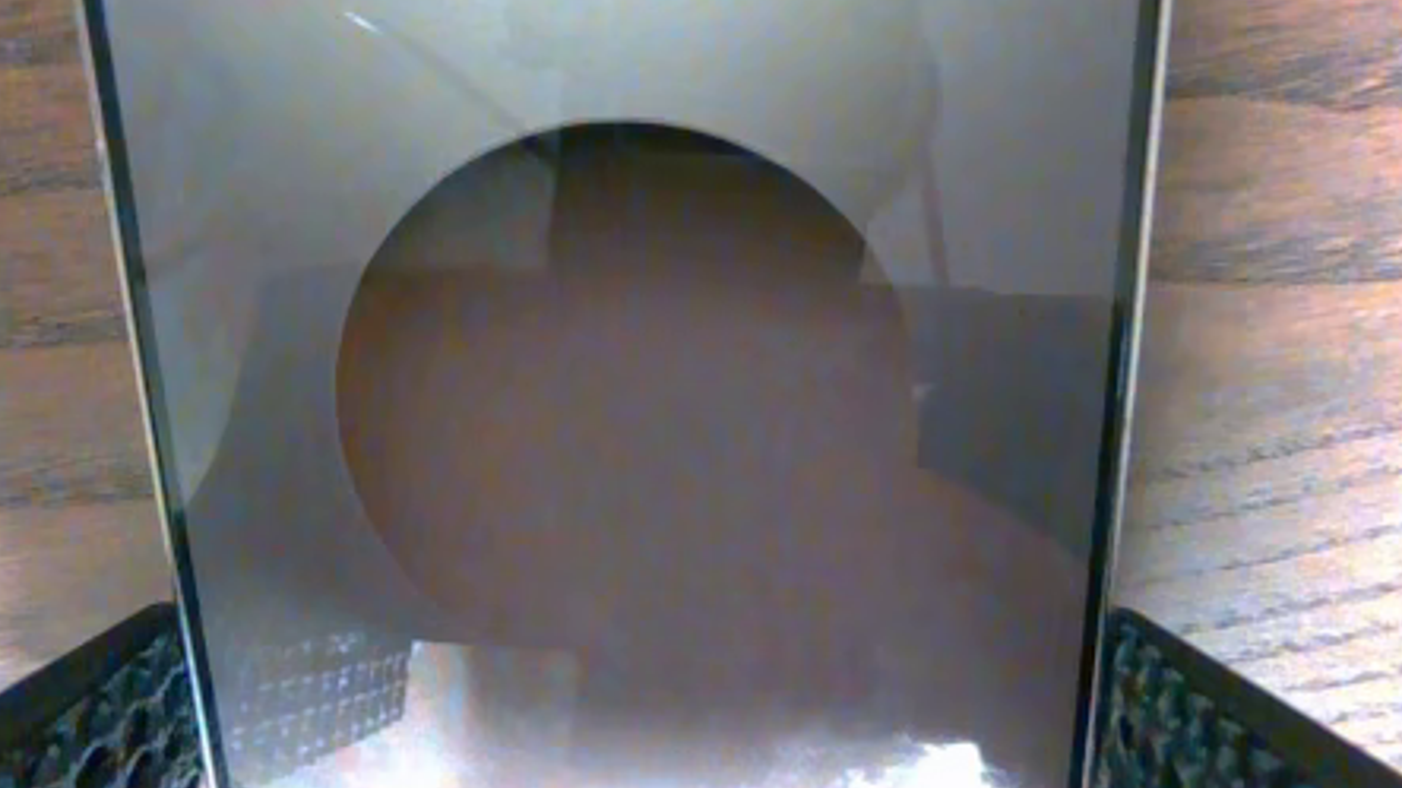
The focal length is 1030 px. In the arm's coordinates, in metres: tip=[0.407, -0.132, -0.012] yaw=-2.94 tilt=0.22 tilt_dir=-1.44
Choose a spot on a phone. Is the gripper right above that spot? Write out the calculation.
Phone: at (628, 39)
Going straight down, the gripper lands at: (635, 668)
Offset right in the image ≈ -0.001 m
Offset up in the image ≈ 0.056 m
Image right, in the arm's axes = (cos(yaw), sin(yaw)) = (cos(-2.94), sin(-2.94)) = (-0.980, -0.200)
Image up, in the arm's axes = (-sin(yaw), cos(yaw)) = (0.200, -0.980)
Move = offset right × image right + offset up × image up = -0.001 × (-0.980, -0.200) + 0.056 × (0.200, -0.980) = (0.012, -0.055) m
Goal = tip + move = (0.407, -0.132) + (0.012, -0.055) = (0.419, -0.187) m
Length of the move = √(0.012² + (-0.055)²) = 0.056 m
Lined up (within 0.02 m)? 0.056 ≥ 0.02, so no
